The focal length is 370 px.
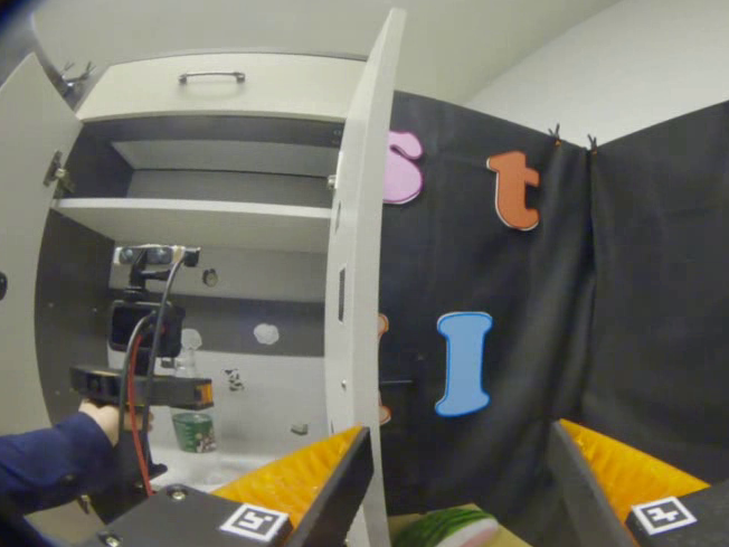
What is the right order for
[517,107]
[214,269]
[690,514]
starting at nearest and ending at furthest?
[690,514] < [214,269] < [517,107]

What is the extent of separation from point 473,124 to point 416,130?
8.13 inches

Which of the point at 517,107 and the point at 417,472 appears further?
the point at 517,107

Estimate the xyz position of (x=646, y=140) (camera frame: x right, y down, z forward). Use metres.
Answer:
(0.878, -0.516, 0.819)

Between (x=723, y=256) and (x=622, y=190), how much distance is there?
1.448ft

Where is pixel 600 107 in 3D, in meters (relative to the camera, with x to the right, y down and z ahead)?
(0.973, -0.852, 1.157)

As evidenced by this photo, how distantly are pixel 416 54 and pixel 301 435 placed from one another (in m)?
2.57

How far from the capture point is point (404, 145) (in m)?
0.92

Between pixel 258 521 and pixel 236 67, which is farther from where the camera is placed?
pixel 236 67

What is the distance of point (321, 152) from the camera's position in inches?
23.88

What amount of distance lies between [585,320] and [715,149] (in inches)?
28.92

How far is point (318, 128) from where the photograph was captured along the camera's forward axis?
0.51m

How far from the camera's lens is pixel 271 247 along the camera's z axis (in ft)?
2.29

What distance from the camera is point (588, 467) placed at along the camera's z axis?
0.284ft

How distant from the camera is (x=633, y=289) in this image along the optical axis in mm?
808

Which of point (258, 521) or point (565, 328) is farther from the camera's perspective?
point (565, 328)

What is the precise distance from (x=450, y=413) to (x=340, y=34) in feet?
7.06

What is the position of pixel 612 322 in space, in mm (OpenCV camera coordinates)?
(715, 167, 855)

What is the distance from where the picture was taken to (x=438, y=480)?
2.703 feet

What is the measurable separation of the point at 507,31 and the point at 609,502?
2.53 meters

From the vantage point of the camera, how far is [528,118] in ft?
5.44

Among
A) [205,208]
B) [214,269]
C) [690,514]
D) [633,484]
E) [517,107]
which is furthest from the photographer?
[517,107]

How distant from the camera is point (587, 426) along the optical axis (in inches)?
33.37
